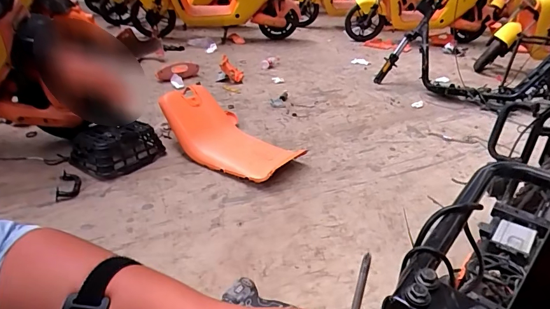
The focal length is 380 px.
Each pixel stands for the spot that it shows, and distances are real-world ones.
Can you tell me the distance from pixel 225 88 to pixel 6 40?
1.29 metres

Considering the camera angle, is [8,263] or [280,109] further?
[280,109]

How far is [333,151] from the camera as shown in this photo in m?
1.85

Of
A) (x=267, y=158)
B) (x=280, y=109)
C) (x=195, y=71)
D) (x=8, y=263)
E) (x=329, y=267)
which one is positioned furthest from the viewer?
(x=195, y=71)

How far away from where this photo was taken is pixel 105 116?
1607 mm

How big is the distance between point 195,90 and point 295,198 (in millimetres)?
677

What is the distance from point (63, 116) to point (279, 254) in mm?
985

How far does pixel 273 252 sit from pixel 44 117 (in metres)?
1.03

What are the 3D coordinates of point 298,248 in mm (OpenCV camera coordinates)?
(78, 306, 1236)

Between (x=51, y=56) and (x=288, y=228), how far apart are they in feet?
3.59

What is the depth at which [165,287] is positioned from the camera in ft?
1.00

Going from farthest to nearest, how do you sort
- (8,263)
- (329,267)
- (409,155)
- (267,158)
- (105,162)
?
(409,155) > (267,158) > (105,162) > (329,267) > (8,263)

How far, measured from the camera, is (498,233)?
825mm

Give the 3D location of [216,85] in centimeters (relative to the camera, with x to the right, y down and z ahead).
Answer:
(-37.3, -44.2, 243.2)

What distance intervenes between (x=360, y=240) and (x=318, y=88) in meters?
1.51

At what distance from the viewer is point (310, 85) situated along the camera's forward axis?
8.626 ft

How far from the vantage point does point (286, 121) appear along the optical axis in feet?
6.93

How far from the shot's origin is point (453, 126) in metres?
2.27

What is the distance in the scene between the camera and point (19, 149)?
5.366ft

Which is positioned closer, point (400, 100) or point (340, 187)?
point (340, 187)

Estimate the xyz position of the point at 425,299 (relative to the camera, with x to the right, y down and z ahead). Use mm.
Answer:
(97, 94, 246)

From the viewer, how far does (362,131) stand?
204.7 cm
